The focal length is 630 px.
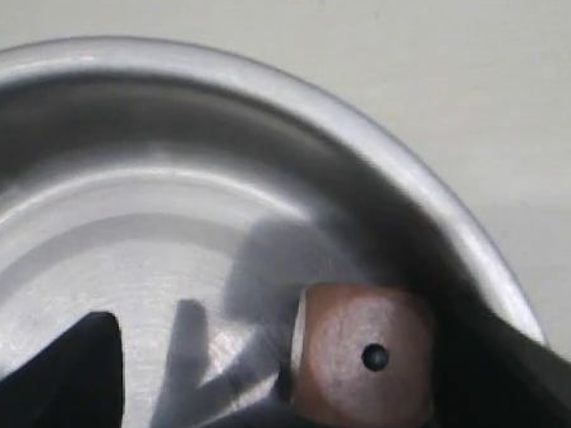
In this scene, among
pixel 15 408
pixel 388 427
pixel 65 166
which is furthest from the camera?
pixel 65 166

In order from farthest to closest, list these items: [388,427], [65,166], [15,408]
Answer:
[65,166] → [388,427] → [15,408]

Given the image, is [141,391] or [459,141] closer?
[141,391]

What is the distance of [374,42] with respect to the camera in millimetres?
177

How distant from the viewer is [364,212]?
0.454 ft

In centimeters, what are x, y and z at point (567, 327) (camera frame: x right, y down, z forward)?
(7.1, 2.9, 16.5)

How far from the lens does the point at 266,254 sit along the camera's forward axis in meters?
0.163

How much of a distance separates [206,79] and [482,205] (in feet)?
0.275

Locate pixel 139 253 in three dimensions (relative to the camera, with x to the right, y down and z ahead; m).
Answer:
(-0.038, 0.010, 0.165)

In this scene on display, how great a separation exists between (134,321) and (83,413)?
8.4 centimetres

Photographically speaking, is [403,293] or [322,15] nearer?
[403,293]

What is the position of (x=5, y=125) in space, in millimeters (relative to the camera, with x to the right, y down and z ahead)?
(-64, -20, 142)

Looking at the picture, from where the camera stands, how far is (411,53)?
6.96 inches

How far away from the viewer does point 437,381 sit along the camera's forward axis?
0.093m

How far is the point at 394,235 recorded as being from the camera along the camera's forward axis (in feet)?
0.438

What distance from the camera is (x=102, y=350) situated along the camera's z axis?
0.098 metres

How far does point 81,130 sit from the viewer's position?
15.1cm

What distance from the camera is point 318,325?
134 millimetres

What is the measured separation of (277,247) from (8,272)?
71mm

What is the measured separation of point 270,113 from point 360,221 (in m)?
0.034

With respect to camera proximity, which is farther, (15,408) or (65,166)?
(65,166)
